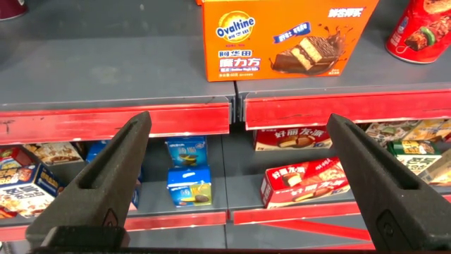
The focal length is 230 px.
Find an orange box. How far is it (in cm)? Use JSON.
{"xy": [282, 39], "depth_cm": 26.3}
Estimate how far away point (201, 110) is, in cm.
29.5
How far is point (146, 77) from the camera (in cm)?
30.7
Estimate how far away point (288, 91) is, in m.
0.296
